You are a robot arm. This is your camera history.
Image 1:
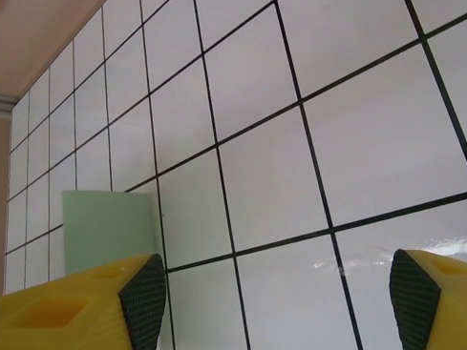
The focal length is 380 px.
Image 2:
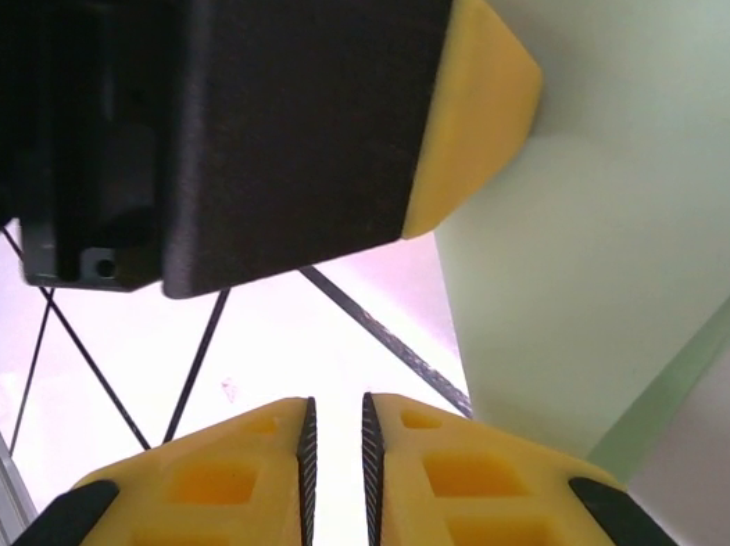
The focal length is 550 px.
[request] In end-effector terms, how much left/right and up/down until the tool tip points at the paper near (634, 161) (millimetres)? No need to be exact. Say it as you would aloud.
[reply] right fifty-two millimetres and up thirty-nine millimetres
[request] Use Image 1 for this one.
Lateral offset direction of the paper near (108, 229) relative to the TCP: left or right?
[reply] left
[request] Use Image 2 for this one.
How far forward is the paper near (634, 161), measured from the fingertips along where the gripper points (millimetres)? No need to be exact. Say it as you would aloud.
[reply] twenty-three millimetres
